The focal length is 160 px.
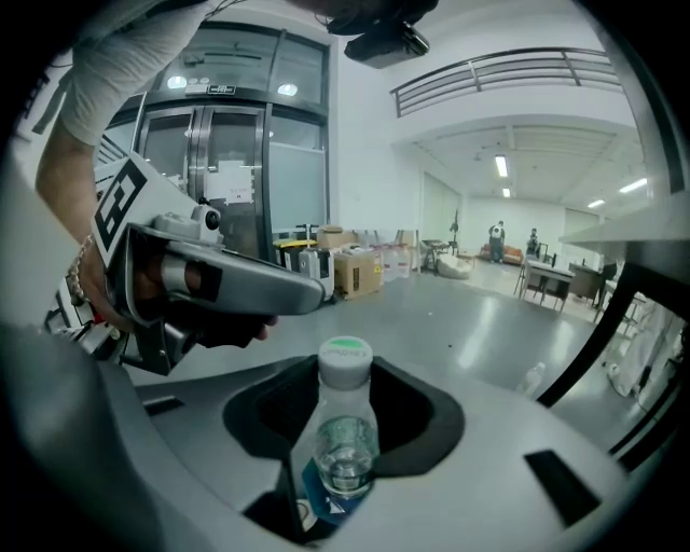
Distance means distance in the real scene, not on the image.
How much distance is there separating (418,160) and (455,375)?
13.654 feet

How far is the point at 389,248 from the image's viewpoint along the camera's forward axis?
230.6 cm

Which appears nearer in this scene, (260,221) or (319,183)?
(260,221)

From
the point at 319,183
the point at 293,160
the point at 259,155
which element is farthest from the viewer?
the point at 319,183

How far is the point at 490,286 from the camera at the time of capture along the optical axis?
2.731 metres

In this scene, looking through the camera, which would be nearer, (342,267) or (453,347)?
(453,347)

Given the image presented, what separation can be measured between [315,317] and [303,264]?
518 mm

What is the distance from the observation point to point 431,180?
12.541 feet

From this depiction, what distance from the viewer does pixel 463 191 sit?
204.30 inches

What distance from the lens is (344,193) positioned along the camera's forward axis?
2247mm

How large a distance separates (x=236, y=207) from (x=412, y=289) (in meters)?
2.511

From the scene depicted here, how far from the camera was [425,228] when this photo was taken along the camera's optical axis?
4.077 metres

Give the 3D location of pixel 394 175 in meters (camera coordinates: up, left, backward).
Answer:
(1.959, -0.881, -2.758)

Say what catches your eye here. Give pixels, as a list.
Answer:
- white-capped bottle (345, 446)

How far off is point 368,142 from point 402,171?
3.315 feet

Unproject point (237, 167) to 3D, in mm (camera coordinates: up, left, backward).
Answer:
(1355, 1371, -1548)

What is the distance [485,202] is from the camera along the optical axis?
4.746 m

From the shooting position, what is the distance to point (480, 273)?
365.7 centimetres
